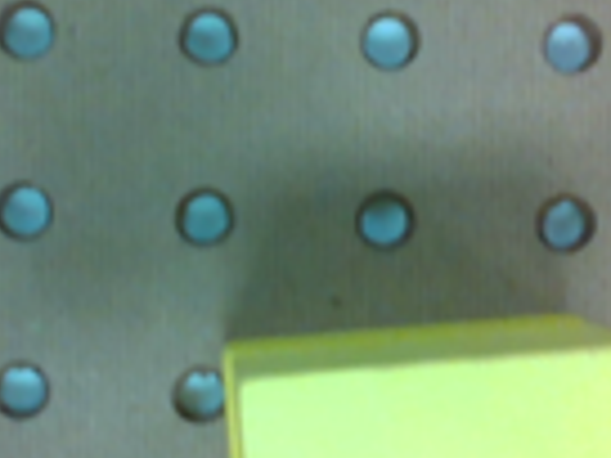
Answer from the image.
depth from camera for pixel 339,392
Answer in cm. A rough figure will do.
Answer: about 16 cm
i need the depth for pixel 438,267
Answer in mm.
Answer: about 196 mm
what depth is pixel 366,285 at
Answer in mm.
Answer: about 194 mm
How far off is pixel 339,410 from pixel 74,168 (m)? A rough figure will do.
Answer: about 0.05 m
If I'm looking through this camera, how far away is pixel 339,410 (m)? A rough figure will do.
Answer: about 0.16 m
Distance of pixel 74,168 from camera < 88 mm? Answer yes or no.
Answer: no
